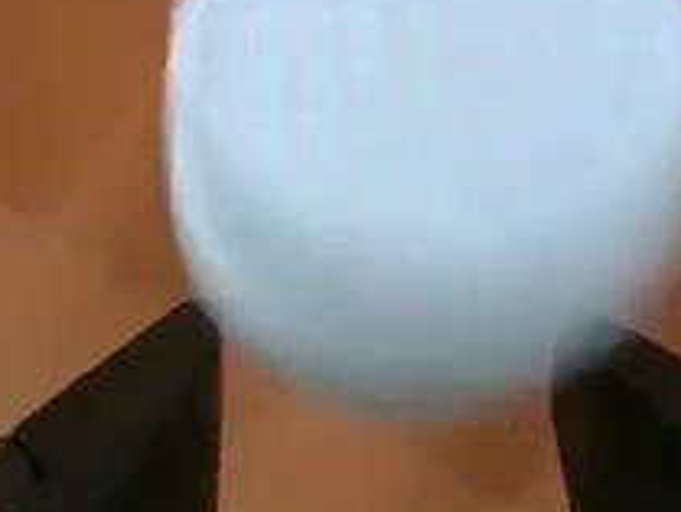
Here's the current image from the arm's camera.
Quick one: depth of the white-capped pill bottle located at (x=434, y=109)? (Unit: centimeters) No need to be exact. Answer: It's about 9 cm away.
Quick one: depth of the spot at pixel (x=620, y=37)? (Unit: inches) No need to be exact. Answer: That's 3 in.
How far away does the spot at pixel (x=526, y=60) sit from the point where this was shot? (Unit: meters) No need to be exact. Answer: It's 0.09 m away.
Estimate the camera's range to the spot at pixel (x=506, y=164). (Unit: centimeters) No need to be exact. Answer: Roughly 9 cm from the viewpoint.
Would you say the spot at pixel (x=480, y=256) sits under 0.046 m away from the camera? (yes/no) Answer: no
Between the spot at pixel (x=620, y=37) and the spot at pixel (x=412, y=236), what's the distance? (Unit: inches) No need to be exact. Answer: Estimated: 1 in.
